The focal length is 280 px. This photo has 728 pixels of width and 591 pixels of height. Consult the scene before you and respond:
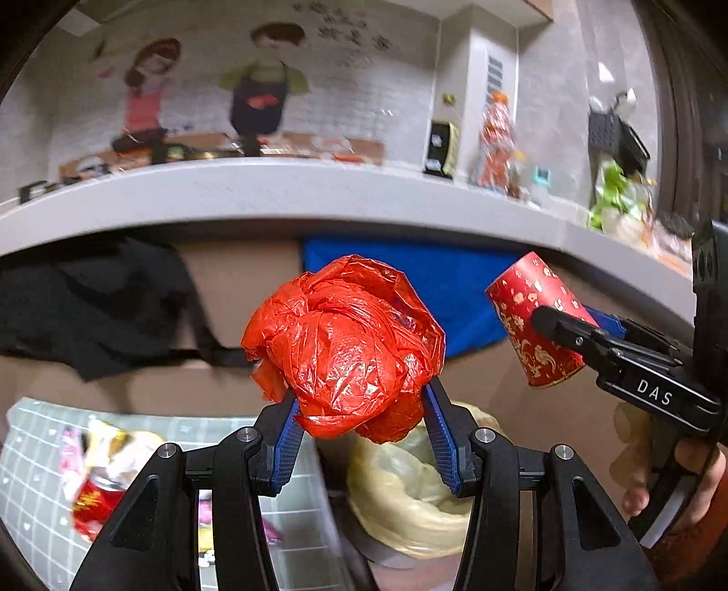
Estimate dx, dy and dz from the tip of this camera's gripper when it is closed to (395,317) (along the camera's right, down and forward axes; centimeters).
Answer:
(1.5, -3.0, 0.7)

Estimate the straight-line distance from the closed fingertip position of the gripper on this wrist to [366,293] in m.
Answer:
0.041

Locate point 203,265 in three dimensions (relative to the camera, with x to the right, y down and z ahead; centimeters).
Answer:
(-17.0, -4.3, 25.6)

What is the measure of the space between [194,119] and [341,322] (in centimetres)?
85.2

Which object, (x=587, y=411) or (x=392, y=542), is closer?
(x=392, y=542)

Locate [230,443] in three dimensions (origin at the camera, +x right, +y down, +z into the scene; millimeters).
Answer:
(-40, 41, 69)

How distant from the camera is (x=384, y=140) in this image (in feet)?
2.503

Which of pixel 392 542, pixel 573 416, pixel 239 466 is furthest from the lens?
pixel 573 416

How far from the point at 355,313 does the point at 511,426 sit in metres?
0.552

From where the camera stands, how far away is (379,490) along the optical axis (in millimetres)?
284

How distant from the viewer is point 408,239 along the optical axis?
312 mm

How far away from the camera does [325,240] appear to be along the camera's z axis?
0.282 metres

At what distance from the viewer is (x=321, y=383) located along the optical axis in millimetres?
97

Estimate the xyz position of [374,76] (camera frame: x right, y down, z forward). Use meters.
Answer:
(0.029, -0.714, 0.647)

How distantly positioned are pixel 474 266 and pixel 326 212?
0.690 ft

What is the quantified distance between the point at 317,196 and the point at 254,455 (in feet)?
0.740

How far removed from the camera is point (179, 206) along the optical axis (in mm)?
202

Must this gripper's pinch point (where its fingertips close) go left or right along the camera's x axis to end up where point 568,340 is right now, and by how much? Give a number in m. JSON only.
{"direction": "right", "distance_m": 0.115}

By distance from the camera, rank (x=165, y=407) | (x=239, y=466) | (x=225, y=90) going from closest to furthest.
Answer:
1. (x=239, y=466)
2. (x=165, y=407)
3. (x=225, y=90)

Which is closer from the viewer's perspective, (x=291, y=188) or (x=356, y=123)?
(x=291, y=188)

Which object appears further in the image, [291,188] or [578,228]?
[578,228]

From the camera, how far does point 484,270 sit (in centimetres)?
36.1

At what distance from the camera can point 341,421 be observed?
3.64 inches

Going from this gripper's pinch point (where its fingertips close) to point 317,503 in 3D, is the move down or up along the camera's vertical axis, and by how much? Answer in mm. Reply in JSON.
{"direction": "down", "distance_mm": 194}

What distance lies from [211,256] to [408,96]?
2.712 ft

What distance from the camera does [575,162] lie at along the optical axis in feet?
1.591

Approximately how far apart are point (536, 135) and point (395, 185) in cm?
67.5
